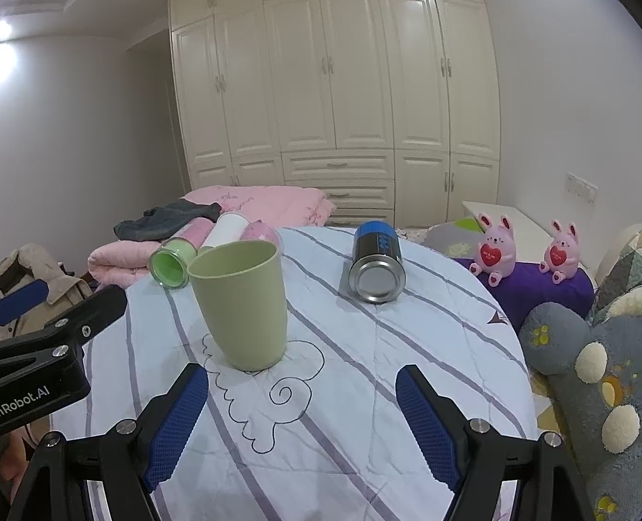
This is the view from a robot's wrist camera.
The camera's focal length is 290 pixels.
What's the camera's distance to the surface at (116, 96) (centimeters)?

211 cm

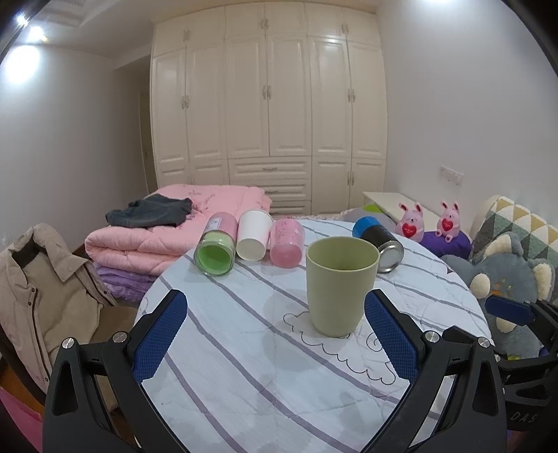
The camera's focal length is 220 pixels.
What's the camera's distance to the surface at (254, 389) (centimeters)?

17 cm

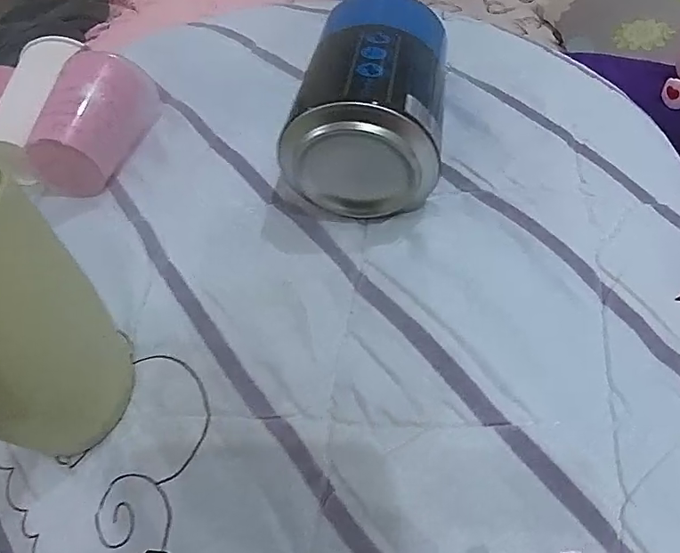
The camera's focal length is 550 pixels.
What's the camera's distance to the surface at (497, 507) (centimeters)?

15 cm

